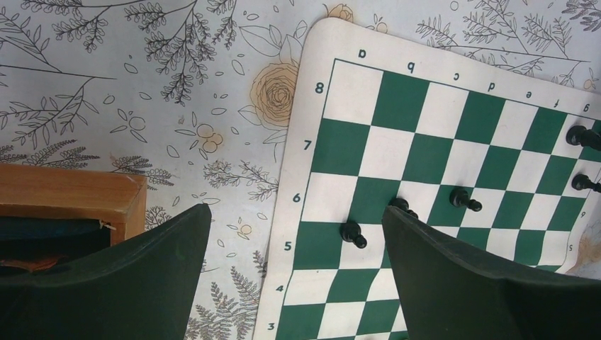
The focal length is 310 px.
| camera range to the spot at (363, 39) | 18.9 cm |
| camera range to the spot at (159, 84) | 16.7 cm |
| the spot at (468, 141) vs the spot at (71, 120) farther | The spot at (468, 141) |
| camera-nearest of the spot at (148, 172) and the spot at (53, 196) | The spot at (53, 196) |
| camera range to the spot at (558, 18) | 22.7 cm |
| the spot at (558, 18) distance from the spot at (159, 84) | 28.7 cm |
